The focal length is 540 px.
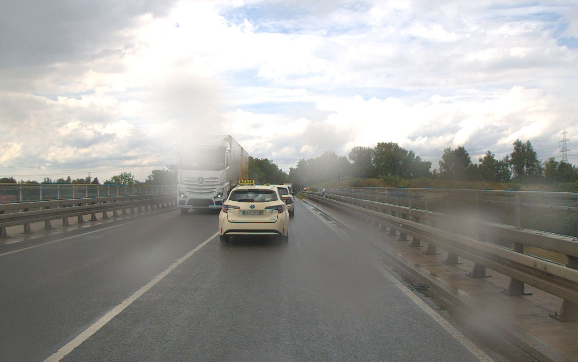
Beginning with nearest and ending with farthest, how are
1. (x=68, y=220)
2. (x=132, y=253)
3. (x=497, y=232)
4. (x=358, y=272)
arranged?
(x=497, y=232), (x=358, y=272), (x=132, y=253), (x=68, y=220)

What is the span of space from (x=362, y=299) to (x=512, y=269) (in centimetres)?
193

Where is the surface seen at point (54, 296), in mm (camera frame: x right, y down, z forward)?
(-3118, 1454, 7188)

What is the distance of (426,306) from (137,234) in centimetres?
1099

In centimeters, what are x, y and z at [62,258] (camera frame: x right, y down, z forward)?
(-446, 147, 1067)

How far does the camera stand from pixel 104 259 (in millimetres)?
10491

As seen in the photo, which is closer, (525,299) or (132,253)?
(525,299)

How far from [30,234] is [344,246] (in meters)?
8.69

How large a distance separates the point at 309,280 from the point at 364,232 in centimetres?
763

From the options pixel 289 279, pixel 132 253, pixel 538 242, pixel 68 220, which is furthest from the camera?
pixel 68 220

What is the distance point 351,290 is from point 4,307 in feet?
14.8

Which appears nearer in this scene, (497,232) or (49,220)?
(497,232)

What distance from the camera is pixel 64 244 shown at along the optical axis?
1302cm

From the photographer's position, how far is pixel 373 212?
16.5 metres

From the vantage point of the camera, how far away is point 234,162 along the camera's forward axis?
3131 centimetres

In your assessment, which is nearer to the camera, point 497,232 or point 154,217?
point 497,232

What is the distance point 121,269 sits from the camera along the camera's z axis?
9337 millimetres

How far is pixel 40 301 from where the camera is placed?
6999 mm

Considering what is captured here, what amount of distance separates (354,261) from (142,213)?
17544 mm

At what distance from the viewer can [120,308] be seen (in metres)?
6.55

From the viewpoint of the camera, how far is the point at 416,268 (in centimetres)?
926

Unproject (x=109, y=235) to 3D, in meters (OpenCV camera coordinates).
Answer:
(-5.15, 1.48, 15.50)

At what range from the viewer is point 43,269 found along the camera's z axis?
9.35 meters
